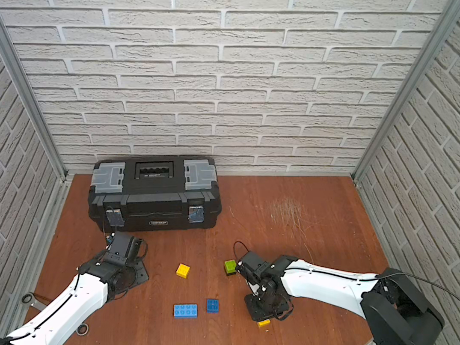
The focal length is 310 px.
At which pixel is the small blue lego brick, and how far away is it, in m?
(213, 305), 0.882 m
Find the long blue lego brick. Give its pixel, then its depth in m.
(181, 311), 0.872 m
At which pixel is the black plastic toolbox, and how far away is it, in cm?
(152, 194), 93.4 cm
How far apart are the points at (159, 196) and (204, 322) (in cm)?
38.3
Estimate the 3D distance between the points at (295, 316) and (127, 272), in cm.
50.2
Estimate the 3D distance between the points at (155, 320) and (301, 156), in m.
0.81
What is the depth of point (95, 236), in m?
1.04
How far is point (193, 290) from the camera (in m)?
0.93
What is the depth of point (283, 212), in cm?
111.5
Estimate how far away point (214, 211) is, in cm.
96.8
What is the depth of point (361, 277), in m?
0.52
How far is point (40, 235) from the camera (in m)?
1.10
